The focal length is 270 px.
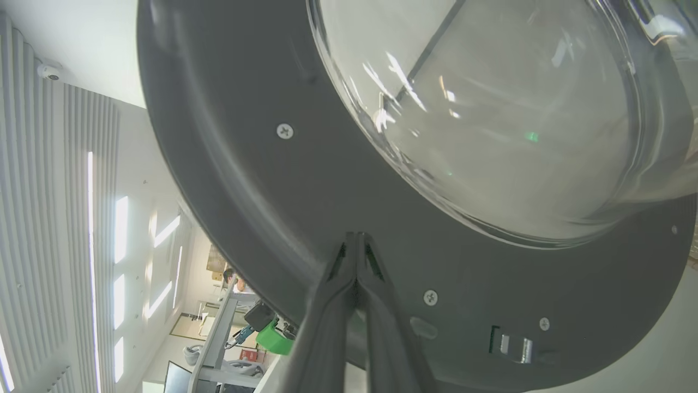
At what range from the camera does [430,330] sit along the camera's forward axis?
0.131 metres

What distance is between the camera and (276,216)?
12.0 centimetres

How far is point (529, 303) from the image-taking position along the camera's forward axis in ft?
0.462

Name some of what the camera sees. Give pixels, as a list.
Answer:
- glass bowl (491, 109)

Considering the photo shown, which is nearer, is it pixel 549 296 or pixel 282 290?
pixel 282 290

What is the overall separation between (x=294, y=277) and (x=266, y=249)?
0.017 metres

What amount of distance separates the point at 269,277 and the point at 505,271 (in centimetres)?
12.1

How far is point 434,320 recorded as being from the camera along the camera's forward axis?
131 mm

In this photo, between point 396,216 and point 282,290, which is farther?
point 396,216

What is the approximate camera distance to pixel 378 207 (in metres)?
0.133

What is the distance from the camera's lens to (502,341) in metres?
0.135

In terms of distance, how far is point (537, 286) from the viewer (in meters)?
0.146

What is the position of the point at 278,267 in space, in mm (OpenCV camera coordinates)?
(-29, 30, 115)

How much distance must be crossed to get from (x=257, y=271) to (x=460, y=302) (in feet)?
0.325

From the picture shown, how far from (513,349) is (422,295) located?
0.192 feet

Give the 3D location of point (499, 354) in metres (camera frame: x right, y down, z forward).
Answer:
(0.078, 0.081, 0.135)

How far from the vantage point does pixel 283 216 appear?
0.120 metres
